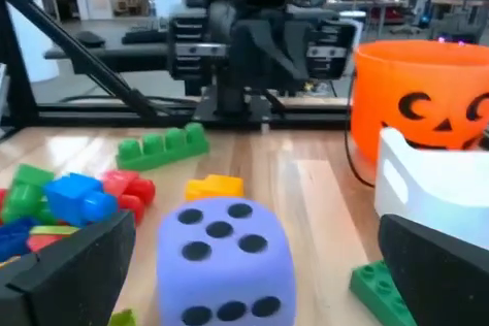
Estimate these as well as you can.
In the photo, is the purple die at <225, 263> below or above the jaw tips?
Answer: Below
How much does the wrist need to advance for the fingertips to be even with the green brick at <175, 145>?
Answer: Around 33.8 cm
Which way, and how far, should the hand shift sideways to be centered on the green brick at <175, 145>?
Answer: 8.1 cm to the left
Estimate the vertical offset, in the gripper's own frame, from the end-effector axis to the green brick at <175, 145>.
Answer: 7.5 cm down
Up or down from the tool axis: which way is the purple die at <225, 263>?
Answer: Down
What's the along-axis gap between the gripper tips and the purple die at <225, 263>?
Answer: Around 5.2 cm
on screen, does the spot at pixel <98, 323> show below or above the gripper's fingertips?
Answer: Below
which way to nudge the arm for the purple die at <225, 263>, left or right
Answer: Left
